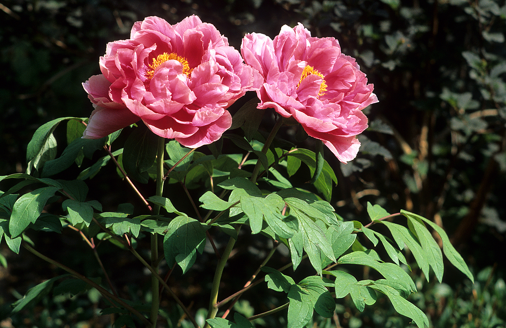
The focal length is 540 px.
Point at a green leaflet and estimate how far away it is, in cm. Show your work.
Location: (381, 268)
Opposite edges: (343, 255), (415, 286)
Size in the image = √((415 − 343)² + (286 − 255)²) = 78 px
Actual size ≈ 8.1 cm
Distance from the camera = focal length × actual size / size in the image = 540 × 8.1 / 78 = 56.1 cm
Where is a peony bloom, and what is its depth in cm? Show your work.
Location: (169, 82)
Opposite edges: (86, 91), (254, 70)
Size in the image = √((254 − 86)² + (91 − 70)²) = 169 px
Actual size ≈ 15.6 cm
Distance from the camera = focal length × actual size / size in the image = 540 × 15.6 / 169 = 49.8 cm
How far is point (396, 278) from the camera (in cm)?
55.1
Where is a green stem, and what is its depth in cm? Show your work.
Location: (89, 283)
Opposite edges: (22, 243), (149, 322)
Size in the image = √((149 − 22)² + (322 − 243)²) = 150 px
Actual size ≈ 16.8 cm
Distance from the camera = focal length × actual size / size in the image = 540 × 16.8 / 150 = 60.5 cm
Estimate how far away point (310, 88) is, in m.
0.51
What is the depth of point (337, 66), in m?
0.55
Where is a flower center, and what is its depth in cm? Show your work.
Location: (164, 60)
Opposite edges: (149, 65), (188, 62)
Size in the image = √((188 − 149)² + (65 − 62)²) = 39 px
Actual size ≈ 3.7 cm
Distance from the camera = focal length × actual size / size in the image = 540 × 3.7 / 39 = 51.2 cm
